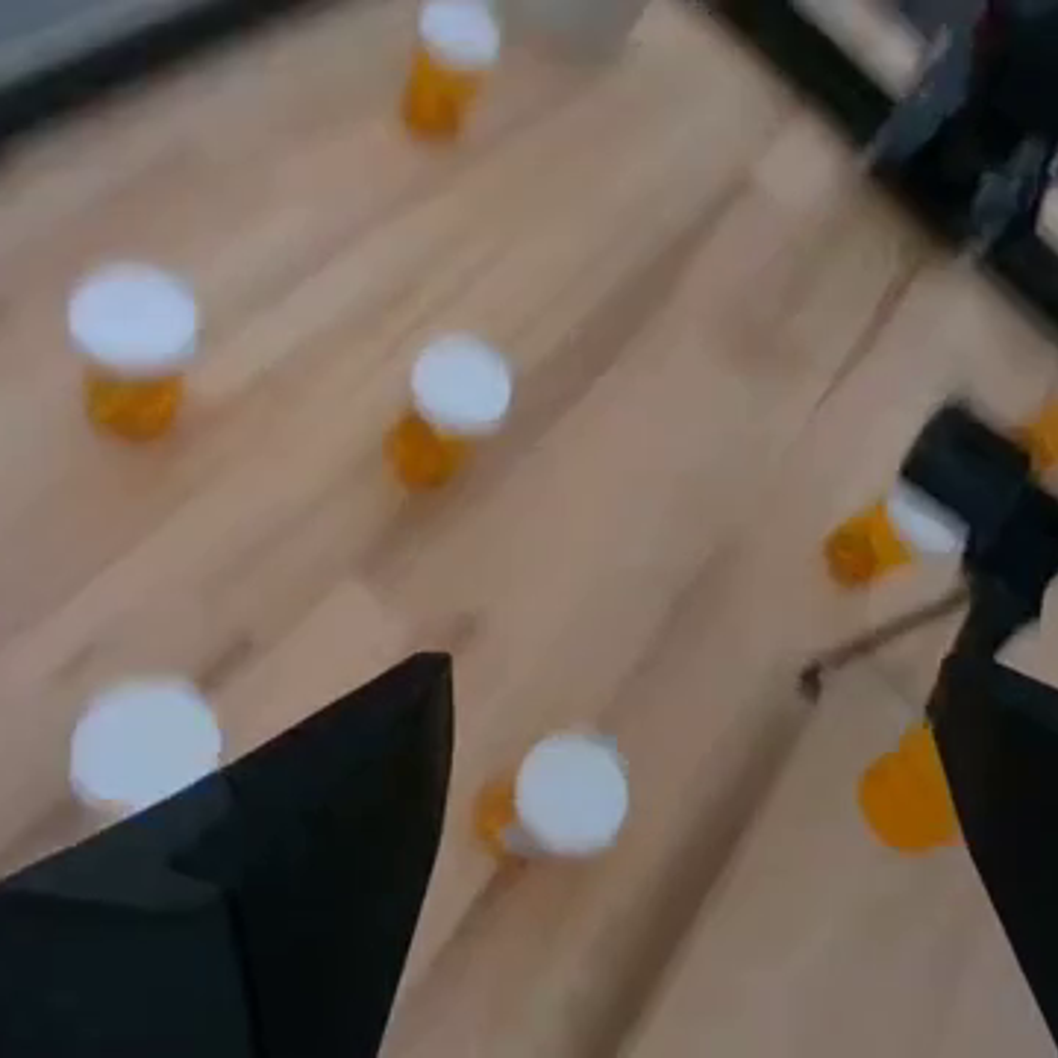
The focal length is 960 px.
**If the cap near <462, 377> tows the white-capped orange bottle near <130, 307> behind it, which way is the pair heading in the image, right or left?**
Right.

**After mirroring the image horizontally, which of the two has the larger x coordinate, the white-capped orange bottle near <130, 307> or the cap near <462, 377>?**
The white-capped orange bottle.

